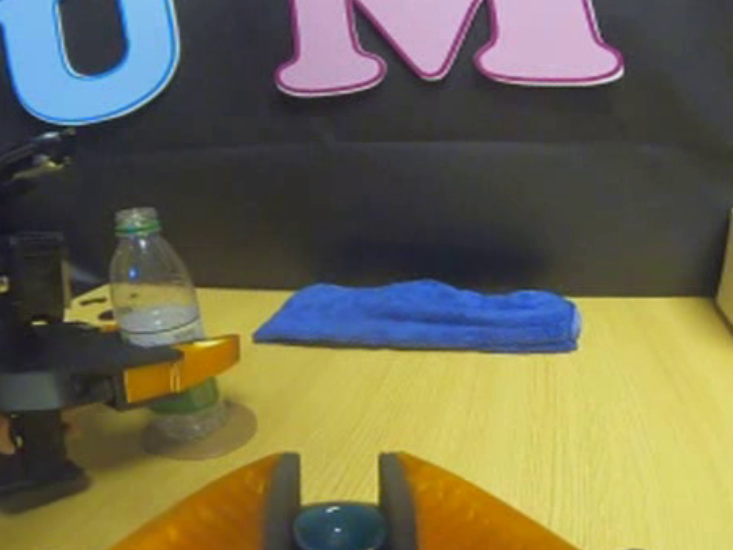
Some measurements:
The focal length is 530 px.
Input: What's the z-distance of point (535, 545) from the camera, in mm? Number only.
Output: 86
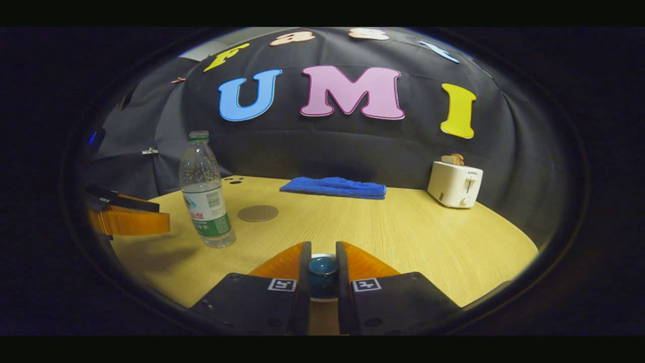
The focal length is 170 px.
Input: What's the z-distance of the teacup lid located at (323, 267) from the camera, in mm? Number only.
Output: 100
